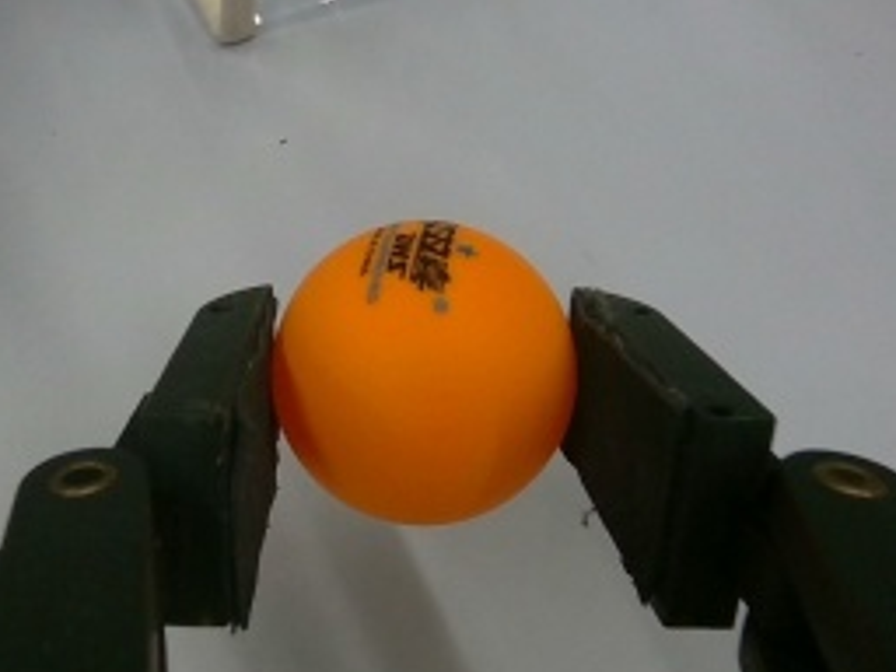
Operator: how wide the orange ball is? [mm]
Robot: 32 mm.
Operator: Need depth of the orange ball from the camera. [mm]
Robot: 72 mm.
